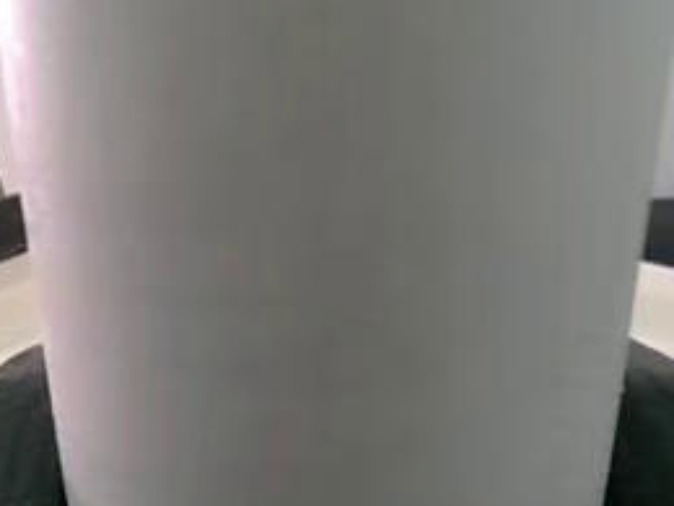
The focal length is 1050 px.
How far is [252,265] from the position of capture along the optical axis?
54mm

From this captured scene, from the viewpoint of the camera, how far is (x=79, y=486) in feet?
0.206

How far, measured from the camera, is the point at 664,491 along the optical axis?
6.5 centimetres

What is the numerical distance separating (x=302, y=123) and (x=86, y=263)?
0.015m

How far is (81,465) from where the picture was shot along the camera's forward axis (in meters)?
0.062

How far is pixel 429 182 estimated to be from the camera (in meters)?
0.054

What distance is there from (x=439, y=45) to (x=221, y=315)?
1.8 centimetres

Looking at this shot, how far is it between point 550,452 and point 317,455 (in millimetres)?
14

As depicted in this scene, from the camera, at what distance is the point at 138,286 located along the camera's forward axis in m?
0.055

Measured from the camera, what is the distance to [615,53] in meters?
0.057

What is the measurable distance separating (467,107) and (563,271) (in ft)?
0.035

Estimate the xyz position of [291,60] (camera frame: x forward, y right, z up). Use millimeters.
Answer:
(52, -2, 10)

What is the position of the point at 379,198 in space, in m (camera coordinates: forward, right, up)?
(0.054, 0.002, 0.003)

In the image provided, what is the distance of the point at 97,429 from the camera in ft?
0.195

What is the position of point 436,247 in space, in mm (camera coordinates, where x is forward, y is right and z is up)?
(54, 5, 0)

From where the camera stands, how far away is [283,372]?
0.055 metres
